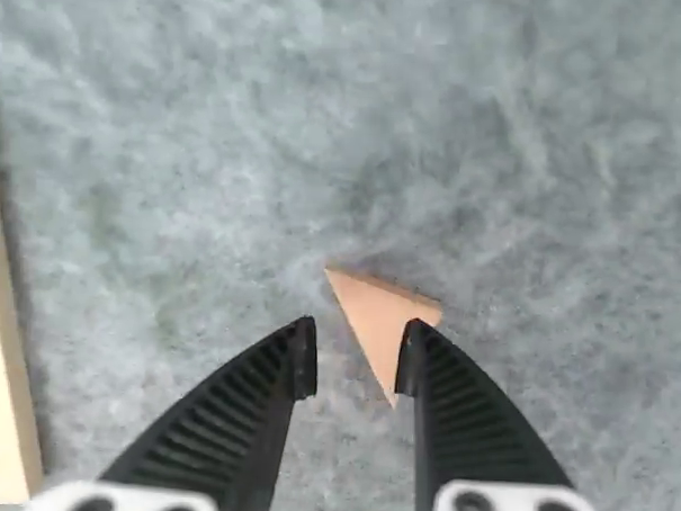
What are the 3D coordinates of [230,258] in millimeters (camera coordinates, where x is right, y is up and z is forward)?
(-31, -1, 146)

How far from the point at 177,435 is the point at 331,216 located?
0.07m

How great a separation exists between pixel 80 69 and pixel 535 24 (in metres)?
0.12

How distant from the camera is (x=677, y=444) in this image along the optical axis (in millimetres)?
163

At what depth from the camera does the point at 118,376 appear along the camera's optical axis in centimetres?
15.7

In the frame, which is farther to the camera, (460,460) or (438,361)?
(438,361)

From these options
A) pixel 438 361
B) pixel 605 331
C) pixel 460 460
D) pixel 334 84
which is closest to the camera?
pixel 460 460

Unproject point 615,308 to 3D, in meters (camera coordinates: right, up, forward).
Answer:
(0.080, -0.016, 0.150)

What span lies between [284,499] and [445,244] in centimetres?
9.9

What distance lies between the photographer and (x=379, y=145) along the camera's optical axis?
5.36 inches

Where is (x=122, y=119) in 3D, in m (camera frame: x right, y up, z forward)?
(-0.057, 0.036, 0.134)

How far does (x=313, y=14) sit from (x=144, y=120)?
0.05m

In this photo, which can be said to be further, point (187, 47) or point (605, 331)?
point (605, 331)

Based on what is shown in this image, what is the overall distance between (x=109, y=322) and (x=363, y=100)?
3.82 inches

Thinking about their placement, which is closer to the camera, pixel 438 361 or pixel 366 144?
pixel 438 361

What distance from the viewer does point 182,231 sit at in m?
0.14

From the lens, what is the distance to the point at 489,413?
9.6cm

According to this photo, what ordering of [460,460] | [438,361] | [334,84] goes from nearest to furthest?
[460,460], [438,361], [334,84]

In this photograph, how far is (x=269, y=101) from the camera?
0.13m

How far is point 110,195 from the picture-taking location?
140 millimetres

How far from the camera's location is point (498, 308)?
150 mm

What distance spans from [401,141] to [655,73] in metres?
0.07

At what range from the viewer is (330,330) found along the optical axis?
15.2 cm
